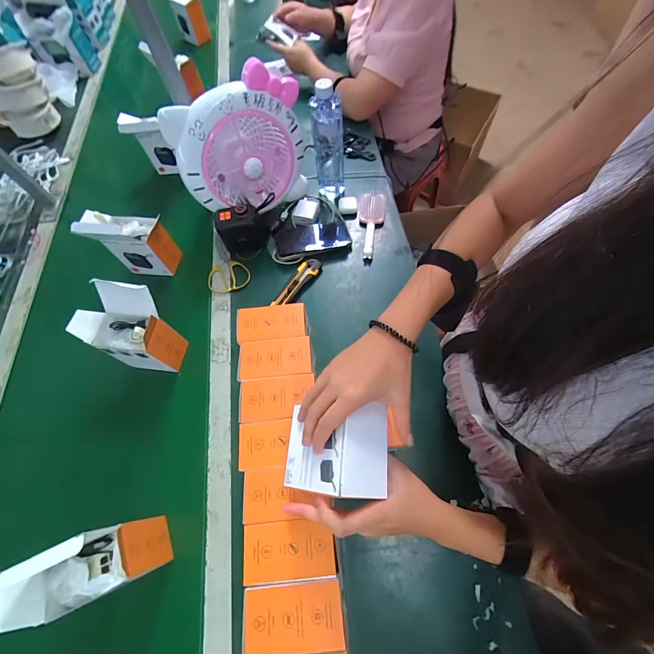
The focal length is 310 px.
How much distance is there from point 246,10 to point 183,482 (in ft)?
5.688

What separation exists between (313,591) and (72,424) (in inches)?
26.80

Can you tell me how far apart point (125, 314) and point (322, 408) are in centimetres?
40.7

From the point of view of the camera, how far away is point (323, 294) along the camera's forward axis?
0.642m

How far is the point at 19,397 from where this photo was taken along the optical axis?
0.660 meters

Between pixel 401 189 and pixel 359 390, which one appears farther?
pixel 401 189

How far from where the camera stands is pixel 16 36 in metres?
0.935

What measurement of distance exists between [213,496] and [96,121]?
123.0 cm

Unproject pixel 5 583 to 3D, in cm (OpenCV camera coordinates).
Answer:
(-32.9, 26.3, 32.1)

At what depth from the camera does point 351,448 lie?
12.29 inches

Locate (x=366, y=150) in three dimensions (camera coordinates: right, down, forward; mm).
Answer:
(104, -463, 821)

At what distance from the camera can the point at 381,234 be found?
27.35 inches

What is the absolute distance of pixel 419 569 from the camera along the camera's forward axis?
0.440 meters

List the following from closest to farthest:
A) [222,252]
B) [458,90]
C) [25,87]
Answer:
[222,252] < [25,87] < [458,90]

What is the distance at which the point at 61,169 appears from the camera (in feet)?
2.799

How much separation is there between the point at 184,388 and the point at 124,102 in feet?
3.352

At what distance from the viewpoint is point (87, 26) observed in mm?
1059

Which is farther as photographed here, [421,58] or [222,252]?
[421,58]

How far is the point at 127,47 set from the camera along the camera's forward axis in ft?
3.818

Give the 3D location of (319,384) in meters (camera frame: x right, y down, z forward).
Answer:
(-0.009, 0.064, 0.352)

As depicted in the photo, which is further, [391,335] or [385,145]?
[385,145]

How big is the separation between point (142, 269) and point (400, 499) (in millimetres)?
670

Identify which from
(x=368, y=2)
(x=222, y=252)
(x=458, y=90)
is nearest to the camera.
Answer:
(x=222, y=252)
